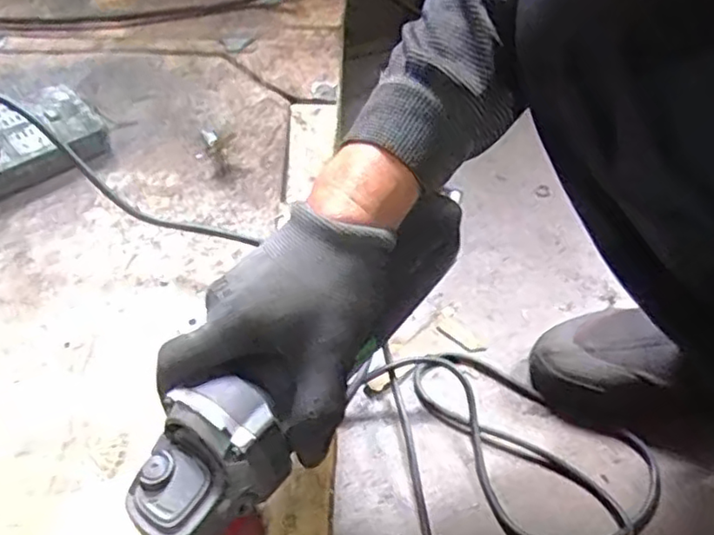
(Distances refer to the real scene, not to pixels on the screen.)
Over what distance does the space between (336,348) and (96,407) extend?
0.216 metres

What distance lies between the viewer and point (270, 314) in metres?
0.339

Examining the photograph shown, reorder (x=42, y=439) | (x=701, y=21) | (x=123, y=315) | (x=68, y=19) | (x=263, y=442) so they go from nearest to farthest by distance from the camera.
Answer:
(x=701, y=21), (x=263, y=442), (x=42, y=439), (x=123, y=315), (x=68, y=19)

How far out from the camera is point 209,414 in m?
0.325

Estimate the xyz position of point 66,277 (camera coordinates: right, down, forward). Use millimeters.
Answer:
(-239, 10, 533)

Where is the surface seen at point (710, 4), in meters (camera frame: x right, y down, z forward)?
(0.139, -0.102, 0.280)

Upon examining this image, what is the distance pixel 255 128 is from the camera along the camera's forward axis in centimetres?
66.5

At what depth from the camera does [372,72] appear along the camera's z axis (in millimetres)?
884

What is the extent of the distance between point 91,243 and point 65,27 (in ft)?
1.132

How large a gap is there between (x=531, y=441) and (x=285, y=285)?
0.326 meters

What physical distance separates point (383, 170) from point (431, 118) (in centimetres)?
3.9

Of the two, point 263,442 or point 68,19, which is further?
point 68,19

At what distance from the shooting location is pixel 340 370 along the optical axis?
343mm

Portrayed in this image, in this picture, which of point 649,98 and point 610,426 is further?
point 610,426

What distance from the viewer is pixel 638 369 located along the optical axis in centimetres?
56.0

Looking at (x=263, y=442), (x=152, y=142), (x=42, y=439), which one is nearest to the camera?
(x=263, y=442)

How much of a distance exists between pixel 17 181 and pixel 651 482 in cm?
60.3

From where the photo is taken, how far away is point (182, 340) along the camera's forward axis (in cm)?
35.0

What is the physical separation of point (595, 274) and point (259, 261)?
451 mm

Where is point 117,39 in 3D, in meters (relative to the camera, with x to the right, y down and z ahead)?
(-0.266, -0.249, 0.753)

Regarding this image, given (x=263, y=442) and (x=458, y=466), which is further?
(x=458, y=466)

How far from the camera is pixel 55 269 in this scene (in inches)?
21.15

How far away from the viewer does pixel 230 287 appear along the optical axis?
355 millimetres
